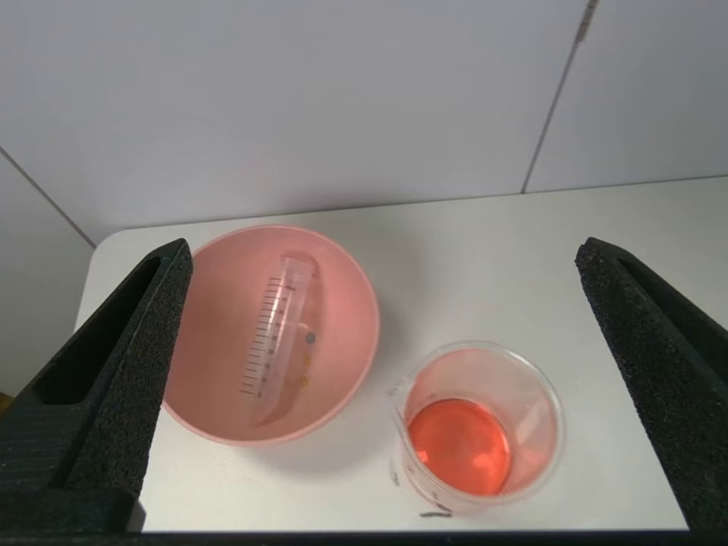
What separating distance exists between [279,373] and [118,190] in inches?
8.19

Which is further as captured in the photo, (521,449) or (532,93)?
(532,93)

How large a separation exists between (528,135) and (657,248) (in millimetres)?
148

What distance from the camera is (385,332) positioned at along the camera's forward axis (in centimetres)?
38.5

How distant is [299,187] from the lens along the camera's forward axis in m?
0.41

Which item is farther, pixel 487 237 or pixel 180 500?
pixel 487 237

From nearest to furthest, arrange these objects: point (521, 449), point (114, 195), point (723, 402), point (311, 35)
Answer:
point (723, 402), point (311, 35), point (521, 449), point (114, 195)

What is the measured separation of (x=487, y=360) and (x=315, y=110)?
0.662 ft

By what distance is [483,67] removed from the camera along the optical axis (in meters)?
0.32

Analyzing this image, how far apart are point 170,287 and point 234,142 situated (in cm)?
28.1

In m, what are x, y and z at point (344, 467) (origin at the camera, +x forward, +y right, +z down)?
(0.341, -0.014, 0.135)

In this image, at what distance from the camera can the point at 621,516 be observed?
1.040 ft

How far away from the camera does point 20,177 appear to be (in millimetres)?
370

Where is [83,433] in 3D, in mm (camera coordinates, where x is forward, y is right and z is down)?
(67, -40, 23)

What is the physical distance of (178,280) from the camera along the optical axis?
0.11m

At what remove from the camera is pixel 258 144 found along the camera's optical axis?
14.30 inches

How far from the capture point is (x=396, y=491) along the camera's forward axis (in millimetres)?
331

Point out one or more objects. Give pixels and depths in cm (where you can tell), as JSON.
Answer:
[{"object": "empty clear graduated tube", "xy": [280, 333]}, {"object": "pink bowl", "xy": [353, 303], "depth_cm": 34.7}]
